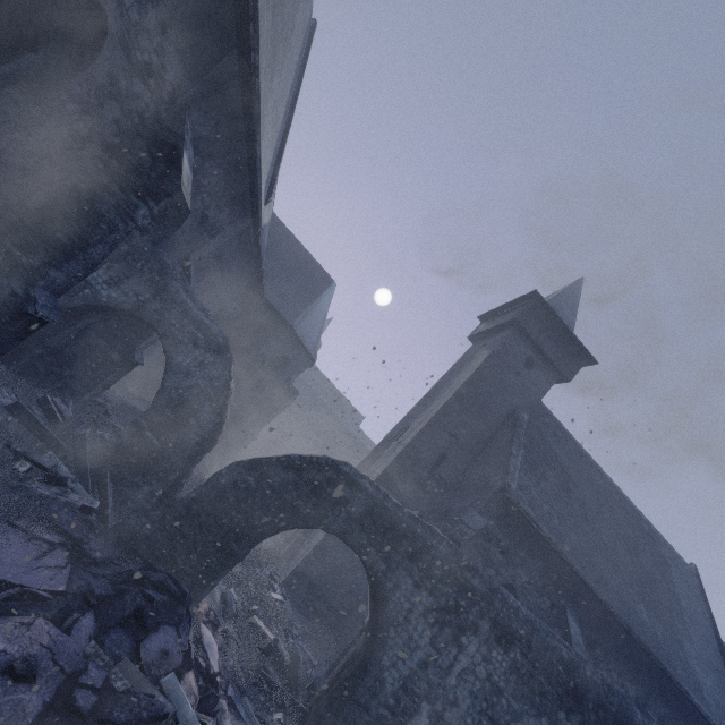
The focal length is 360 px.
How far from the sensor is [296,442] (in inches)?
1300

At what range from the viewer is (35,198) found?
5.41m

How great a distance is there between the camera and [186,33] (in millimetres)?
5203

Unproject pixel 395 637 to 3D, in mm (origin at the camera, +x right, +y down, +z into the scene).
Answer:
(608, 4994, 6590)

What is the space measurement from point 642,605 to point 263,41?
20.3 metres

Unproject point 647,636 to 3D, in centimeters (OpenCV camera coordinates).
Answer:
(970, 932, 1234)

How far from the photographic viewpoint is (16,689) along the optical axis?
319 centimetres

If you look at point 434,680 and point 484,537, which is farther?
point 484,537

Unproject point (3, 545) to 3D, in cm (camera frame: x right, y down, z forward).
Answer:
(-435, 222, 440)

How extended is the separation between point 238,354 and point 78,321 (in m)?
10.2

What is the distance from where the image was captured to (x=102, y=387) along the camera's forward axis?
9242mm

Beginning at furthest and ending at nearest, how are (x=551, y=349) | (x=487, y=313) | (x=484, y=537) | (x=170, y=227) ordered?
(x=487, y=313)
(x=551, y=349)
(x=484, y=537)
(x=170, y=227)

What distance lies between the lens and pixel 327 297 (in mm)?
22672

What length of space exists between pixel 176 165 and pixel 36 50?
186 centimetres

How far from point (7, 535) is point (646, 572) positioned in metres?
20.2

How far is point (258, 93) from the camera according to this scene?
6.39 m

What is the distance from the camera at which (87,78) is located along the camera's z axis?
4738 millimetres

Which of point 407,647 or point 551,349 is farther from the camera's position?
point 551,349

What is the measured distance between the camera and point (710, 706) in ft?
41.1

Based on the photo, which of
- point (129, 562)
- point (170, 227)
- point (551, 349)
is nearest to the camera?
point (129, 562)

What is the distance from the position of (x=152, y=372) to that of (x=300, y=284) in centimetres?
943

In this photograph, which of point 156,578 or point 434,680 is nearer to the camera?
point 156,578

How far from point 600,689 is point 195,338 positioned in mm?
11096
